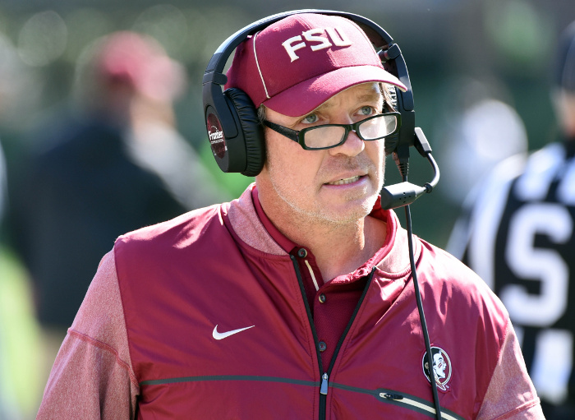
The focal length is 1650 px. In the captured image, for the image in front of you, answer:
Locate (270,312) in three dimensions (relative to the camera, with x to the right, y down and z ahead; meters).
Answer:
(-0.04, 0.27, 4.33)

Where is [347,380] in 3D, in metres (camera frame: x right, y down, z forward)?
(0.15, 0.43, 4.19)

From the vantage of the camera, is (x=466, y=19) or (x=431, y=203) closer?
(x=431, y=203)

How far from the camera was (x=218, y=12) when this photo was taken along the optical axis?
107 feet

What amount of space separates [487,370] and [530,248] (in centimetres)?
297

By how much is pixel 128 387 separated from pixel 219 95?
2.91 feet

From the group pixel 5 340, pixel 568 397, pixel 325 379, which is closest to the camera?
pixel 325 379

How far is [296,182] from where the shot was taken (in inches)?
180

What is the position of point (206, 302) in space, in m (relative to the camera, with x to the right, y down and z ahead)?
(-0.21, 0.24, 4.35)

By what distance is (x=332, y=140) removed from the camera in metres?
4.45

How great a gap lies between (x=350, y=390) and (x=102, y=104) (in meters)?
5.33

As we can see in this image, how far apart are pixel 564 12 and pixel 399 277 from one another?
33.6 metres

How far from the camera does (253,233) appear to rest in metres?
4.60

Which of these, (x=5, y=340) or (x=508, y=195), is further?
(x=5, y=340)

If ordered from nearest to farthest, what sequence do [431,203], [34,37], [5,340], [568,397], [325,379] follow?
[325,379] < [568,397] < [5,340] < [431,203] < [34,37]

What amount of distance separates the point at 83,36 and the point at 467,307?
25.6 meters

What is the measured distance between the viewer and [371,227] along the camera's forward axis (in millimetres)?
4914

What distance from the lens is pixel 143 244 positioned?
449 centimetres

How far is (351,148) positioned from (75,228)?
4.77 m

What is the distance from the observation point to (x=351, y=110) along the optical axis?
4.61 m

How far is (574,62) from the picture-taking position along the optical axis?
25.3ft

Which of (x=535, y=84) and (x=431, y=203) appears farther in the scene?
(x=535, y=84)

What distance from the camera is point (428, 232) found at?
2145 centimetres
